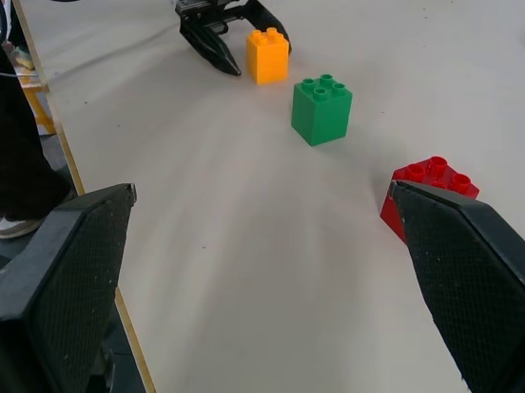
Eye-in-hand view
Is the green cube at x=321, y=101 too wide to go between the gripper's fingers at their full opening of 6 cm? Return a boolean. False
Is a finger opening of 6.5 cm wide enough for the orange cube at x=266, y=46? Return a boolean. True
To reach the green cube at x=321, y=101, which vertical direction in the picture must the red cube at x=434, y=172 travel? up
